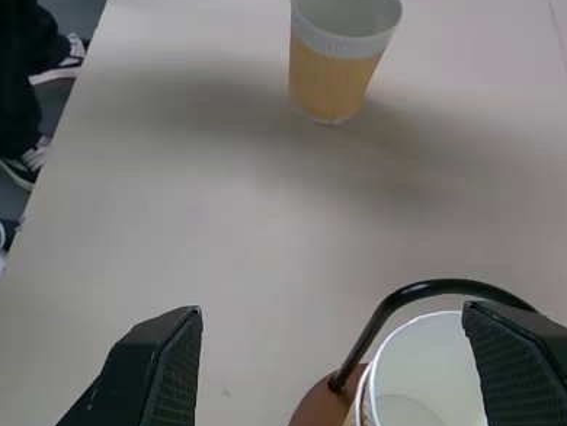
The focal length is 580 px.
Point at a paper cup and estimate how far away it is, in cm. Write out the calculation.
Location: (345, 13)
Endpoints: (290, 24), (377, 65)
Apparent span = sqrt((377 - 290)^2 + (65 - 24)^2) = 96 px
Real span ≈ 6.5 cm
Depth = focal length * real span / apparent span = 580 * 6.5 / 96 = 39.3 cm
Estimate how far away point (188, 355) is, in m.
0.091
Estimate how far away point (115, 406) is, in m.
0.071
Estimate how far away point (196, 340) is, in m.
0.098
